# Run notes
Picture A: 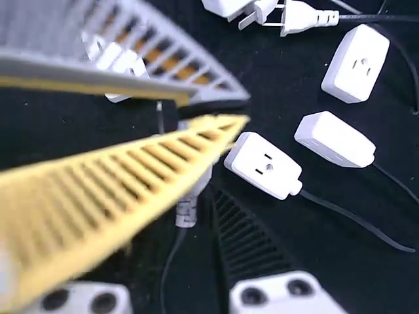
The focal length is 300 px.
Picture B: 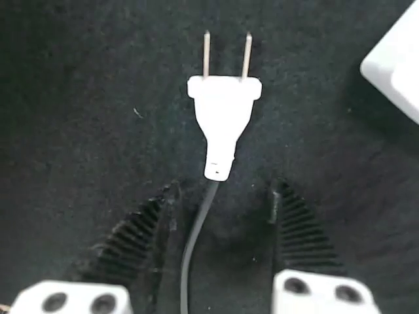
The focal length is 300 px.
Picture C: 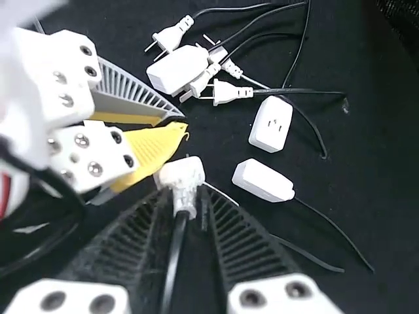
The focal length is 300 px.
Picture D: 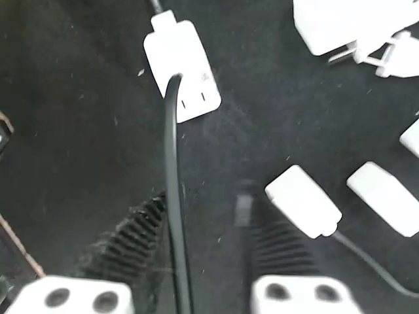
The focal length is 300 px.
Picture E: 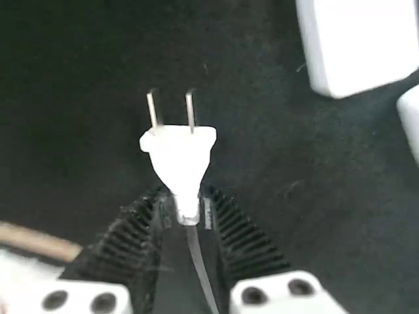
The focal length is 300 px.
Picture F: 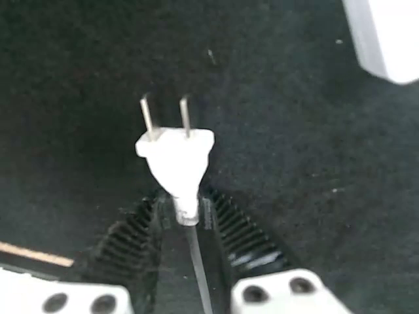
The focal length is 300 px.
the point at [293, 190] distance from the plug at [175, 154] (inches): 1.8
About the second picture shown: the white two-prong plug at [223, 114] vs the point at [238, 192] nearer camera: white two-prong plug at [223, 114]
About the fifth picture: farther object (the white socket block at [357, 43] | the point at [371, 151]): point at [371, 151]
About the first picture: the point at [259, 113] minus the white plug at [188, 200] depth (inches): 3.9
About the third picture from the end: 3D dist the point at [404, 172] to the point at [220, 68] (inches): 5.7
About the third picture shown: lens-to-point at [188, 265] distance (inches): 10.1
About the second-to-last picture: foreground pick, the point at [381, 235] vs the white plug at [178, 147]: white plug at [178, 147]
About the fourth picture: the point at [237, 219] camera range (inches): 8.8
